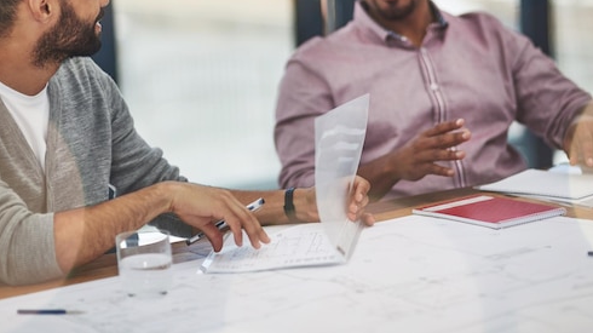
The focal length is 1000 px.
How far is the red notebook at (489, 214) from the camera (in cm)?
181.2
